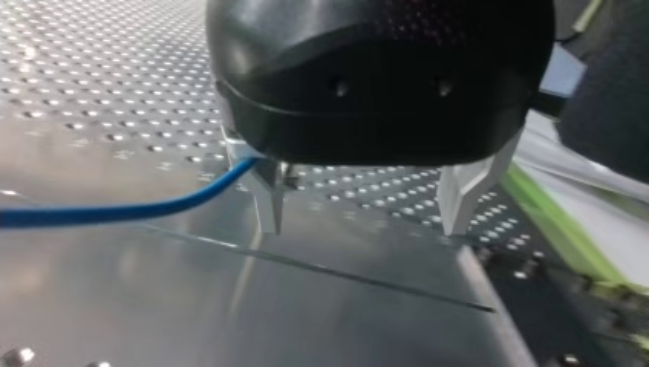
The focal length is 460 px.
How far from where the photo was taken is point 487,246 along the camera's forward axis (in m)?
0.269

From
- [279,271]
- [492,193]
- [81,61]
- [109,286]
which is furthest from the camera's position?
[492,193]

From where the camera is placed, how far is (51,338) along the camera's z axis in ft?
0.428

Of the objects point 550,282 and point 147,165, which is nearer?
point 147,165

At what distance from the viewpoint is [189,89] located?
33.8cm

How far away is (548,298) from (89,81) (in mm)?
295

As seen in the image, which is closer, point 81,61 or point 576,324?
point 576,324

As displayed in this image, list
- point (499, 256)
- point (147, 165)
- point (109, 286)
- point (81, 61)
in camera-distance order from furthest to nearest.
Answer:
1. point (81, 61)
2. point (499, 256)
3. point (147, 165)
4. point (109, 286)

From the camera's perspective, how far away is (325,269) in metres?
0.205

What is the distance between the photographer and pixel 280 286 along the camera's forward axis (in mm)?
184

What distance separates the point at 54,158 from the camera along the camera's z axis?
0.205 m

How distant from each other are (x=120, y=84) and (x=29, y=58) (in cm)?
5.3

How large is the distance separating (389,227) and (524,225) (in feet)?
0.424

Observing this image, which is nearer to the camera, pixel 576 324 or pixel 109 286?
pixel 109 286

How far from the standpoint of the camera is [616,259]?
340mm

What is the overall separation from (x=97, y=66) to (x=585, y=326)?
334mm

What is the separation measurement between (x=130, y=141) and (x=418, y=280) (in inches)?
6.40

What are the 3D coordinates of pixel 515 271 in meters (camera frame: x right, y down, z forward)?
(0.102, 0.040, 0.256)

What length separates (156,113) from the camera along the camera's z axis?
283mm

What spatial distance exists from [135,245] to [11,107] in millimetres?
118

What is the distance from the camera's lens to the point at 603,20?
1.164 m

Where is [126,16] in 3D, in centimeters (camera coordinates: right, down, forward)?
(-19.8, -17.7, 45.3)

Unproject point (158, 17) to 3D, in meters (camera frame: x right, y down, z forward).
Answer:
(-0.181, -0.191, 0.493)
